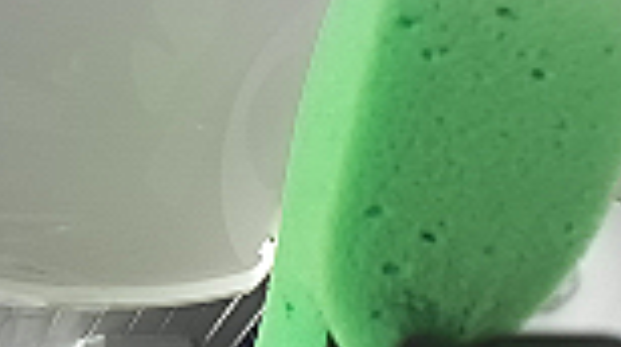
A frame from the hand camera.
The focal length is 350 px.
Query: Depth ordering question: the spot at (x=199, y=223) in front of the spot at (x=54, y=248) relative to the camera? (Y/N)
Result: N
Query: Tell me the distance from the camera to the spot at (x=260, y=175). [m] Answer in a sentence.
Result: The distance between the lens and the spot at (x=260, y=175) is 0.357 m.
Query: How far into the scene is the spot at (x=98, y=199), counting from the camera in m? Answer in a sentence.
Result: Looking through the camera, the spot at (x=98, y=199) is about 0.301 m away.
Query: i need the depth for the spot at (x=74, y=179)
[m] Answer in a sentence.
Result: The spot at (x=74, y=179) lies at roughly 0.288 m from the camera.
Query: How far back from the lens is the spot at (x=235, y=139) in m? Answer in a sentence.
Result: In camera coordinates, the spot at (x=235, y=139) has a depth of 0.337 m.
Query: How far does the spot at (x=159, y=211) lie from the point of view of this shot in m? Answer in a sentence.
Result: From where the picture was taken, the spot at (x=159, y=211) is about 0.327 m away.
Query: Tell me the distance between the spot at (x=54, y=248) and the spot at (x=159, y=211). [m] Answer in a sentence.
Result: The distance of the spot at (x=54, y=248) from the spot at (x=159, y=211) is about 0.086 m.
